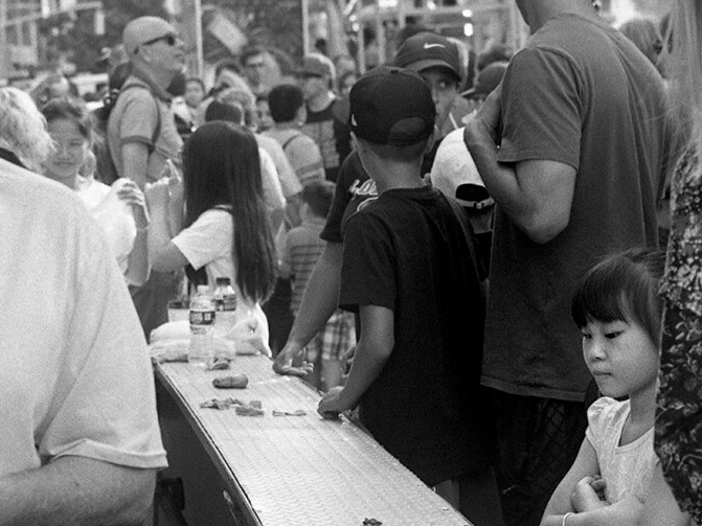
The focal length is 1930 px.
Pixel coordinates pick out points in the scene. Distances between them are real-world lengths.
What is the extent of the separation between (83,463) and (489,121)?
2899 mm

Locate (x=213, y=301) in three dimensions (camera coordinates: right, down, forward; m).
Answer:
(-0.57, 0.16, 7.95)

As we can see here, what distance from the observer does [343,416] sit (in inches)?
239

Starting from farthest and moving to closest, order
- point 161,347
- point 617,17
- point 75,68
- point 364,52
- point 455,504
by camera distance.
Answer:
point 75,68 → point 364,52 → point 617,17 → point 161,347 → point 455,504

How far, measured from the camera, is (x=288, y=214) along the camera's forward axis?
12531 millimetres

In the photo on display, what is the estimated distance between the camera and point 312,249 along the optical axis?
35.8 ft

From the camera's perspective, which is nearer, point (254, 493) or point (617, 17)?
point (254, 493)

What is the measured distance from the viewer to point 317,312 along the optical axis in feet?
23.4

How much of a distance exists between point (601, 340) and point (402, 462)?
1.48 metres

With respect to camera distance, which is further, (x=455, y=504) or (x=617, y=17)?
(x=617, y=17)

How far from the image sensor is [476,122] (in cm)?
551

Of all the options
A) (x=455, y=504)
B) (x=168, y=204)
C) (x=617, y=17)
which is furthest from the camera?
(x=617, y=17)

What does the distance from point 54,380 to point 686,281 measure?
0.99 metres

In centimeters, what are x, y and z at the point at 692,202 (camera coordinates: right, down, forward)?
(43, -8, 246)

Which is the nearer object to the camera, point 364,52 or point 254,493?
point 254,493

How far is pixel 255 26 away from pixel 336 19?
27.2ft

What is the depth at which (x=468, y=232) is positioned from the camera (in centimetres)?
627

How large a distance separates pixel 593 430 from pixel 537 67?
1221 mm

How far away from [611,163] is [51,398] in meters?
2.88

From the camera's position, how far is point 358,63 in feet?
81.5

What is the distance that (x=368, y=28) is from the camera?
28.3m

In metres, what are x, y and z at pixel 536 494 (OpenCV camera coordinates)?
(0.53, 0.66, 5.47)

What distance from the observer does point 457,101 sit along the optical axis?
1021 cm
